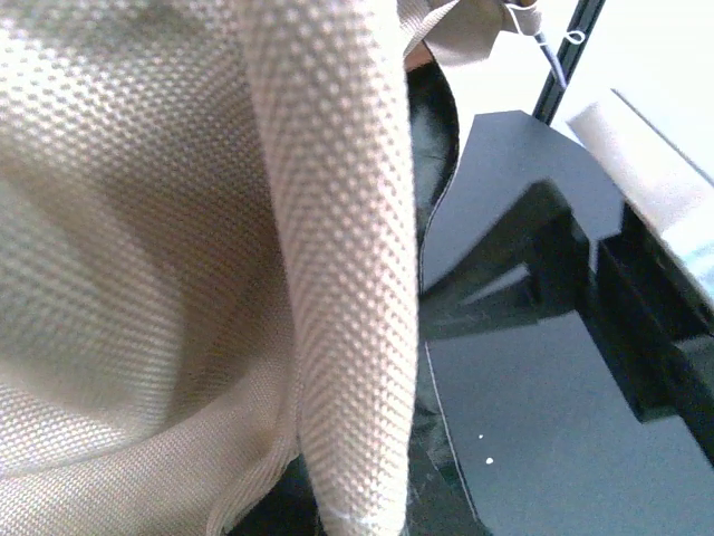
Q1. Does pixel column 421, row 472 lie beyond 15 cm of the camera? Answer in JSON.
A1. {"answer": false}

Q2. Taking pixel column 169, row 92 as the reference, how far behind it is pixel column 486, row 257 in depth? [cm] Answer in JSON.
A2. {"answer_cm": 9.1}

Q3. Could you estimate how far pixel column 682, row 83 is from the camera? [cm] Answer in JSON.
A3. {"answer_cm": 61.5}

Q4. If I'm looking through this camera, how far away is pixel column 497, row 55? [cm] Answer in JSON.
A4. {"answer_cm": 68.5}

